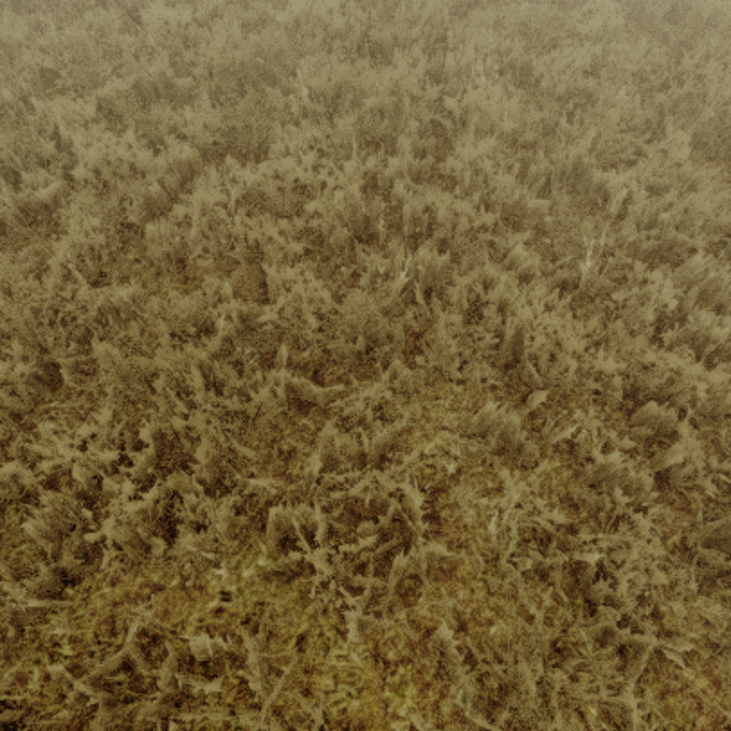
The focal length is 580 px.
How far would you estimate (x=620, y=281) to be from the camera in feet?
13.7

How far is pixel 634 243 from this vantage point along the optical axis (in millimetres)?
4157

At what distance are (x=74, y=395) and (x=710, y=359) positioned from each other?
4.13 metres

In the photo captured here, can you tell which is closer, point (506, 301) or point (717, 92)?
point (506, 301)

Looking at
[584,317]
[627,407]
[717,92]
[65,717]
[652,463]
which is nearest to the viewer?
[65,717]

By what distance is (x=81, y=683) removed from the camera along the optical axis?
268 centimetres

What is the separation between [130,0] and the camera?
5.77m

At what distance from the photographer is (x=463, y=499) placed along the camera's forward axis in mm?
3308

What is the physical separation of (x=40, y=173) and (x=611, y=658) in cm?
490

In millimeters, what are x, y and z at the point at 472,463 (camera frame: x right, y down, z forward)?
(622, 564, 3494)

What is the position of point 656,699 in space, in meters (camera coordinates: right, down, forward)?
(1.37, 1.57, 2.93)

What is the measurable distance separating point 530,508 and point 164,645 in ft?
6.58

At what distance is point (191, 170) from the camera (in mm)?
4560

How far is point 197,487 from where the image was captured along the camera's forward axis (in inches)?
124

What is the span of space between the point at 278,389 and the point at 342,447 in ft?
1.65

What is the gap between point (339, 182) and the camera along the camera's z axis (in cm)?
389

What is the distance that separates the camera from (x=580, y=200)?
4560 mm

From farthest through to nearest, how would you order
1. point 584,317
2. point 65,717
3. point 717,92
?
point 717,92 → point 584,317 → point 65,717

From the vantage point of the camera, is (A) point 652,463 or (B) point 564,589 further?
(A) point 652,463

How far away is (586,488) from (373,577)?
121 centimetres

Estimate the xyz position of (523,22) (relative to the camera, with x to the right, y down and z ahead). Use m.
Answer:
(1.44, -3.17, 5.16)

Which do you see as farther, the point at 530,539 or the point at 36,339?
the point at 36,339

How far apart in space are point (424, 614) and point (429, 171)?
10.3 feet
